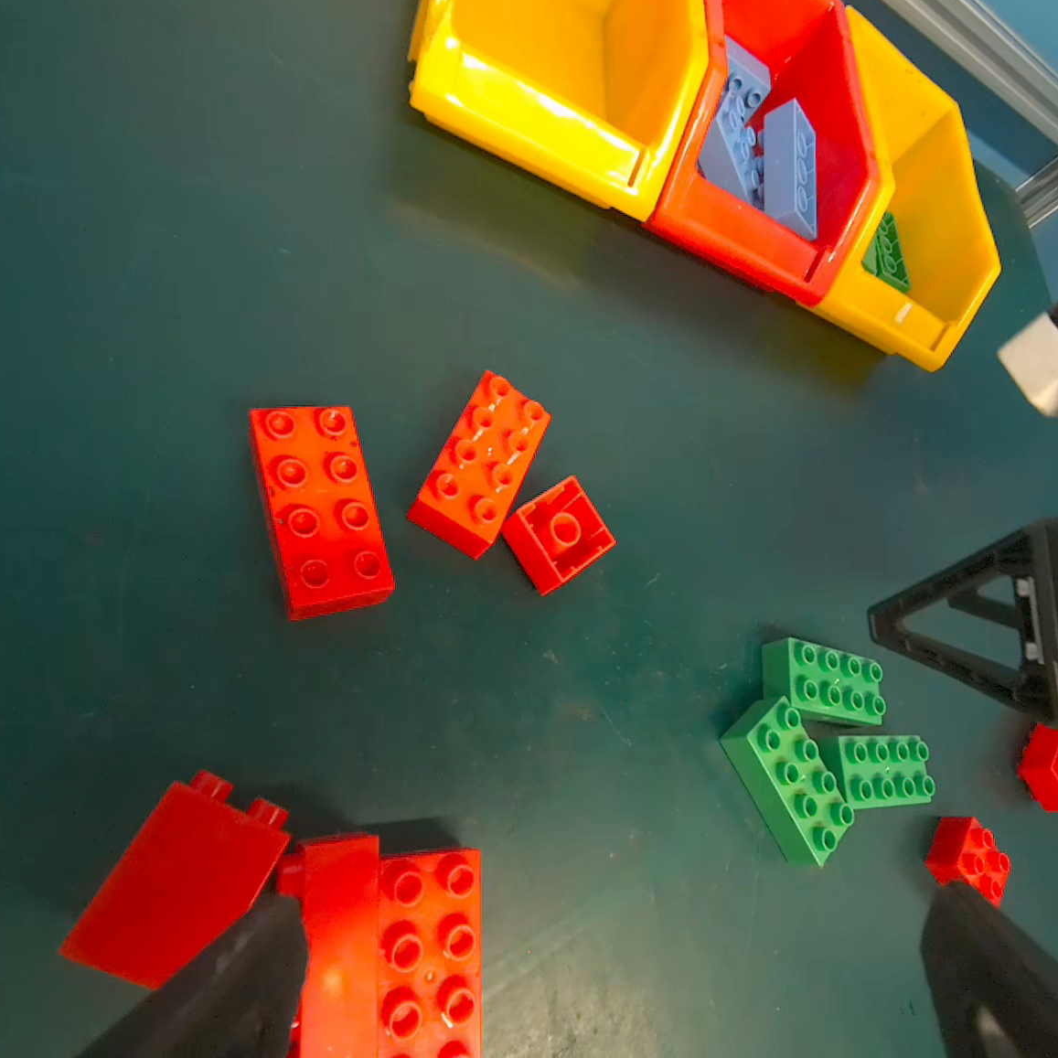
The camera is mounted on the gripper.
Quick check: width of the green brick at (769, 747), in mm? about 36 mm
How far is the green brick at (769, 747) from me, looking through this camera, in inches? about 10.5 in
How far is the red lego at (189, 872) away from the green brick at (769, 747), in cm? about 20.9 cm
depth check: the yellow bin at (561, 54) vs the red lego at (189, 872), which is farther the yellow bin
